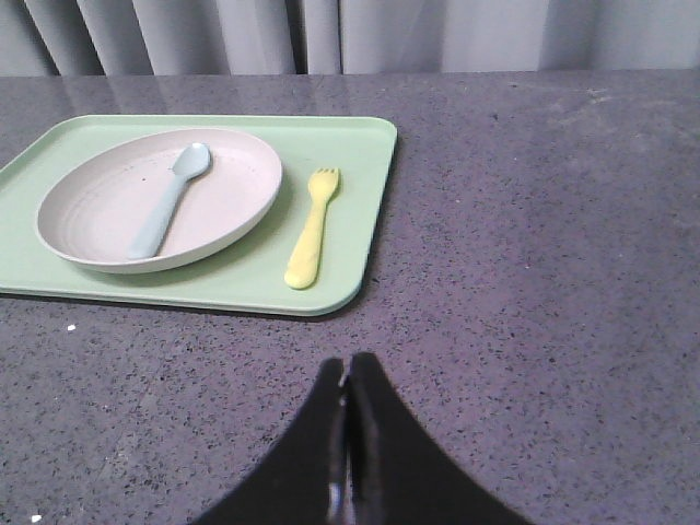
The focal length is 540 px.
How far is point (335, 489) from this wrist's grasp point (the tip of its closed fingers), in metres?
0.05

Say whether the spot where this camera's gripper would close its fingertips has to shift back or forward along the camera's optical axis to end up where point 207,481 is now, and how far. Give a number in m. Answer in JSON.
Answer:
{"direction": "forward", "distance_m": 0.163}

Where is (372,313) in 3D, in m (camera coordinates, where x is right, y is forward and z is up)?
(0.017, 0.358, -0.042)

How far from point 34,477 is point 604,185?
441 mm

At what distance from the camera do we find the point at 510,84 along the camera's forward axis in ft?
1.95

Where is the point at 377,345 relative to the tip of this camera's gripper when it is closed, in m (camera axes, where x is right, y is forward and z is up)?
(0.016, 0.220, -0.028)

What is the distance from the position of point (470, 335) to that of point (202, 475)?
0.569 feet

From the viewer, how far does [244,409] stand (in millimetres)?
310

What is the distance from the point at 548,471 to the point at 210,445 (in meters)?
0.17

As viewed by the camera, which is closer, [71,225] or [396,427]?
[396,427]

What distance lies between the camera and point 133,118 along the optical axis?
0.59 meters

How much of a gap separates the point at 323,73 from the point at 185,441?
1.636 ft

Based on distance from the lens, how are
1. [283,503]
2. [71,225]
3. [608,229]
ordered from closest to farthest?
[283,503]
[608,229]
[71,225]

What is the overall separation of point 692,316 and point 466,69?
414mm

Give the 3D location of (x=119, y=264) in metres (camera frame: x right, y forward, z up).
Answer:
(-0.156, 0.372, -0.010)

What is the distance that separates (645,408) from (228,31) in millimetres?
608

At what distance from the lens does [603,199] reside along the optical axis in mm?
426

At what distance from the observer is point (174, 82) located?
0.68 metres

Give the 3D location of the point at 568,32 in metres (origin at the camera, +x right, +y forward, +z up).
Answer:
(0.243, 0.596, 0.238)

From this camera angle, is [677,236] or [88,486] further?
[677,236]

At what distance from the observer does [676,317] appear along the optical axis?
0.33m

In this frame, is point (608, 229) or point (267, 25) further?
point (267, 25)

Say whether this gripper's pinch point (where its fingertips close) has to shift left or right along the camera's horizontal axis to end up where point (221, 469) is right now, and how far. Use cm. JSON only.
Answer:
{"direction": "left", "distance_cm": 6.8}

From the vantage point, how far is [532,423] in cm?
28.7

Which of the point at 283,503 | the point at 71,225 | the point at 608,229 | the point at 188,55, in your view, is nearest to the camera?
the point at 283,503

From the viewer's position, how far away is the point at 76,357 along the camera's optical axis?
35.1 cm

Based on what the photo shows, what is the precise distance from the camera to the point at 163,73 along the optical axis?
72.1cm
